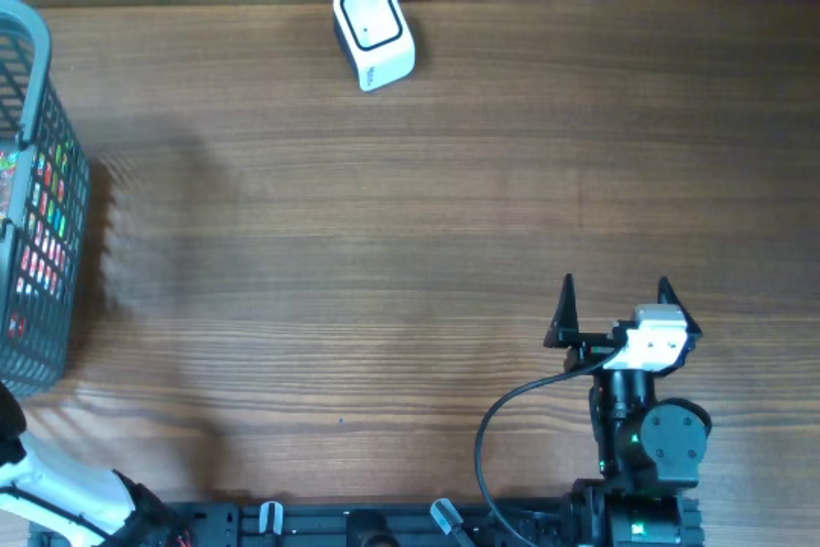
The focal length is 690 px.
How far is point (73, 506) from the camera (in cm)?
60.3
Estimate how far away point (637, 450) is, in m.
0.600
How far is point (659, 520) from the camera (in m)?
0.629
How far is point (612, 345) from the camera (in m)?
0.683
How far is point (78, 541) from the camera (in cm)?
64.5
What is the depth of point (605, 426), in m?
0.673
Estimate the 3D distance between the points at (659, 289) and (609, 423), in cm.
16.6
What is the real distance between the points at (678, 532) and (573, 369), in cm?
17.8
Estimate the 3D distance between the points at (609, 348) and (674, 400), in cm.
9.5
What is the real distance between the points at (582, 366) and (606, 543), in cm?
17.1
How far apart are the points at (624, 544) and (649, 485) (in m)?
0.071
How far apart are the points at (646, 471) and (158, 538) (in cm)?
49.1
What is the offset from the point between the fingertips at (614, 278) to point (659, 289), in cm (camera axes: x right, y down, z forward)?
4.7, 1.1, -0.4
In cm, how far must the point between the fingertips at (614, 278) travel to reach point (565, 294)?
6.4
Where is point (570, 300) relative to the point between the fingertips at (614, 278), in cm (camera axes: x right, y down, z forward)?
-5.6, 2.2, -2.7
